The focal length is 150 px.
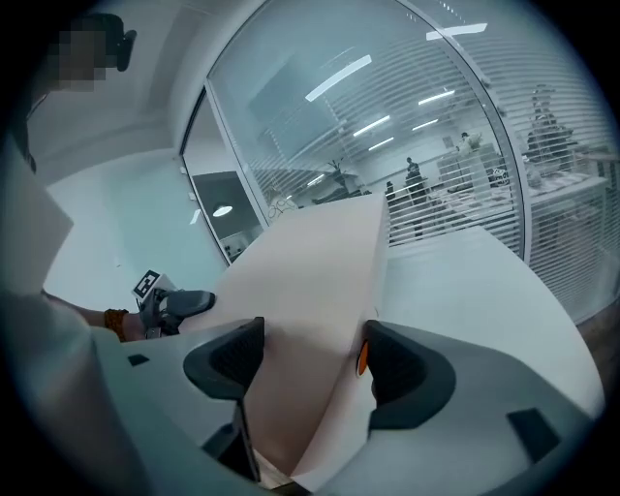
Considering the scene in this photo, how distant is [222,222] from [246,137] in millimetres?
2397

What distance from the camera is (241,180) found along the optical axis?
2.514 feet

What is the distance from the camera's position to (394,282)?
1.068 feet

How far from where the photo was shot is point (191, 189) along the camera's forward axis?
1.25 metres

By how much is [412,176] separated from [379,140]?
0.559 ft

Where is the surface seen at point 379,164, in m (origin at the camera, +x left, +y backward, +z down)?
(-0.245, -0.454, -0.302)

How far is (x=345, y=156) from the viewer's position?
503 mm

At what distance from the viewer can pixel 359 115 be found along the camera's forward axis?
407 mm

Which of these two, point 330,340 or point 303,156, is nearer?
point 330,340

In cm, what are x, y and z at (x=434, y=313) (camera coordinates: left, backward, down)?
(-20.7, -19.0, 10.8)

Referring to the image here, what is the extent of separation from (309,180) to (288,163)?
0.14 m

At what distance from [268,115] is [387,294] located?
0.88 metres

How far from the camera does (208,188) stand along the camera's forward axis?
195.2 cm

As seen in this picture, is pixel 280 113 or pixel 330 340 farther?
pixel 280 113

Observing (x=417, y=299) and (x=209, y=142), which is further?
(x=209, y=142)

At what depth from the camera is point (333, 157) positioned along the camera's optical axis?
1.732 feet

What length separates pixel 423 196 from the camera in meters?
0.41
